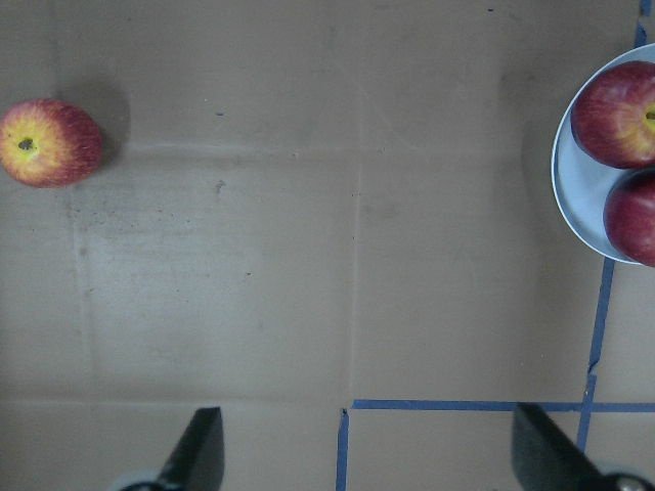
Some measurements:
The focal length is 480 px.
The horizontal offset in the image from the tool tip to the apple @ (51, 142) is 21.7 cm left.
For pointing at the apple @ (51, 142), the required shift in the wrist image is up.
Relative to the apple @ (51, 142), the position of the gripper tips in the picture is lower.
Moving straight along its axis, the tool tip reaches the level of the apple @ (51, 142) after 20.3 cm.
